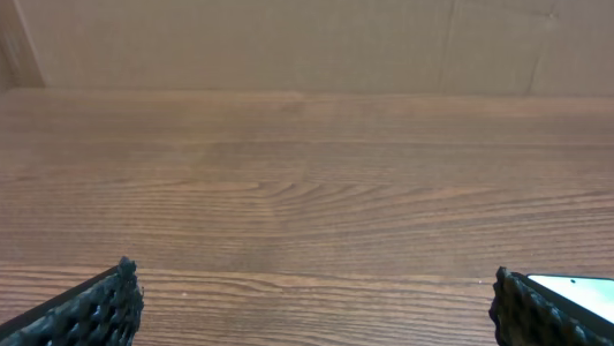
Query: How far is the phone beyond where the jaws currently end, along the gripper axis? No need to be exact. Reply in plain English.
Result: Looks like 0.13 m.
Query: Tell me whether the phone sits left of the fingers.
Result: No
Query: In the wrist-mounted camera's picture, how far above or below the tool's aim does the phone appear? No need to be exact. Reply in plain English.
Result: Estimate: 0.14 m down.
